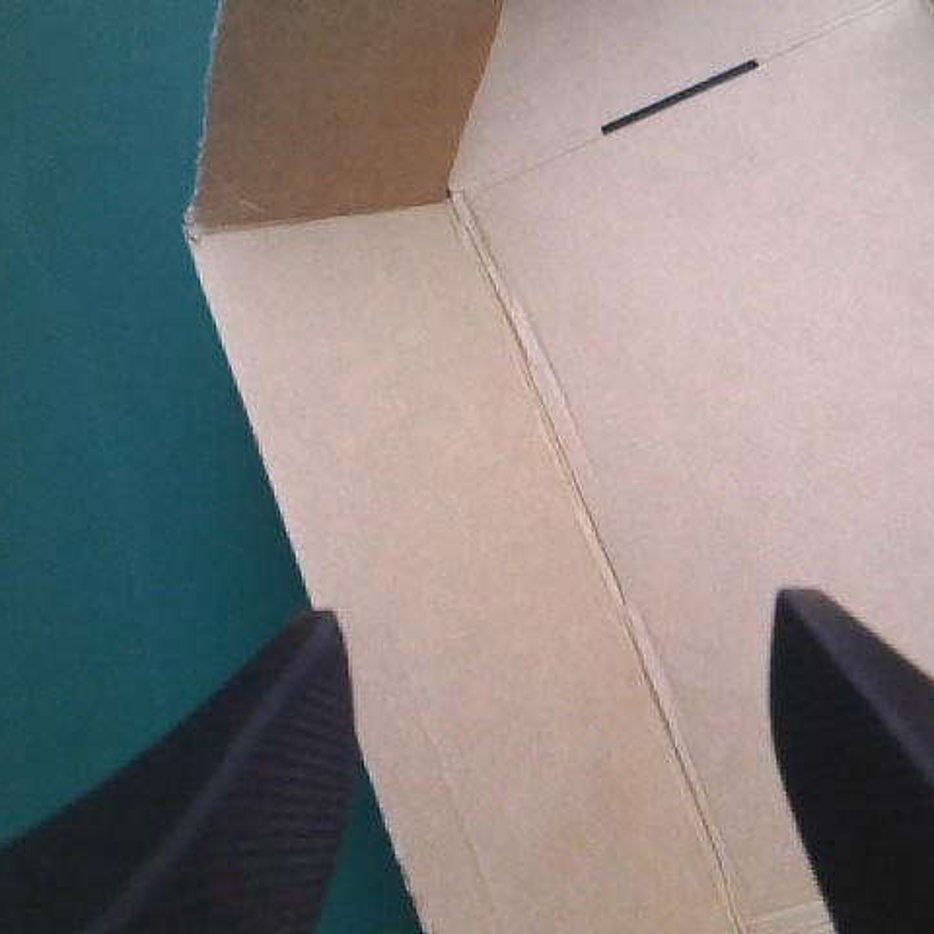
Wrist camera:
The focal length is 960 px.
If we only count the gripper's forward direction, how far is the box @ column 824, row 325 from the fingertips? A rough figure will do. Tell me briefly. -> Approx. 9 in.
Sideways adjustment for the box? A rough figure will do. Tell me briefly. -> It comes to 4 in to the right.
